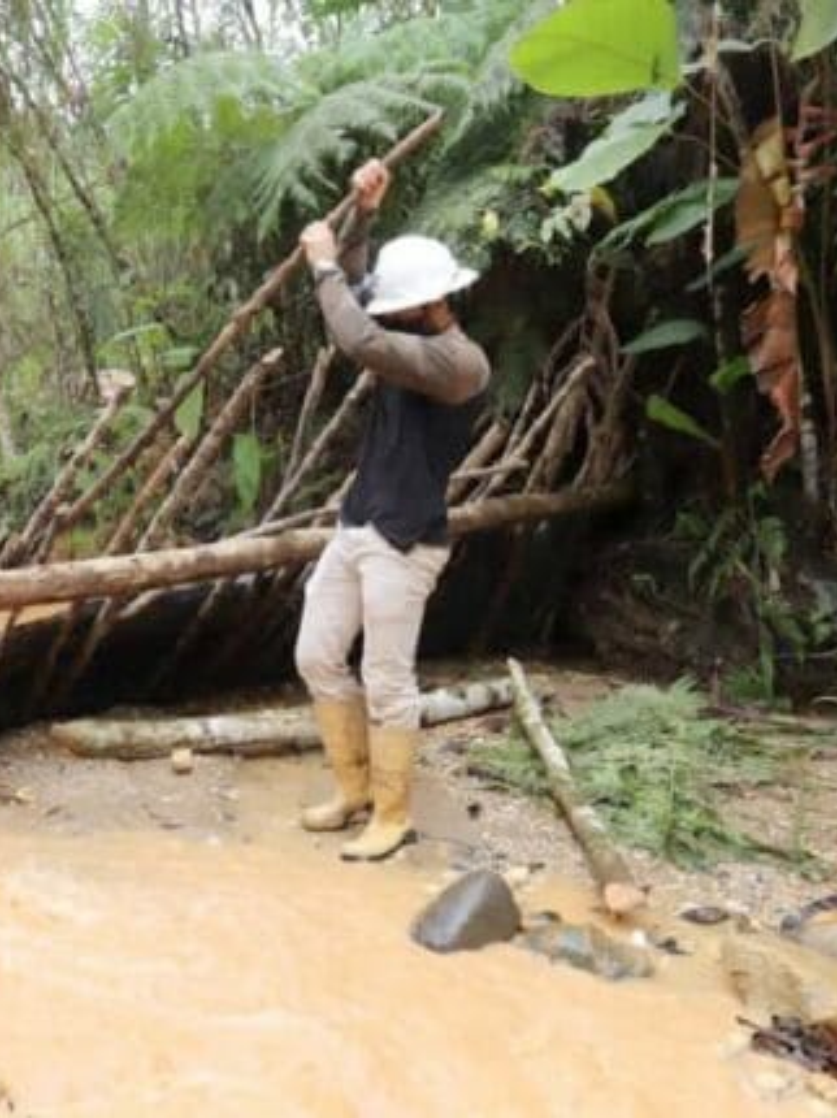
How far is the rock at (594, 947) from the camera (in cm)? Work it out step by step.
Opposite edges: (528, 928), (652, 973)
Physical span ≈ 29.7 cm
Span in pixels = √((652 − 528)² + (973 − 928)²) = 132 px
Focal length ≈ 1230 px
Distance from the camera = focal length × physical span ÷ span in pixels = 1230 × 29.7 ÷ 132 = 276.8 cm
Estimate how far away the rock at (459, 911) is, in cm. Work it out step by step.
Opposite edges: (411, 925), (521, 924)
Physical span ≈ 25.8 cm
Span in pixels = √((521 − 411)² + (925 − 924)²) = 110 px
Distance from the camera = focal length × physical span ÷ span in pixels = 1230 × 25.8 ÷ 110 = 288.5 cm
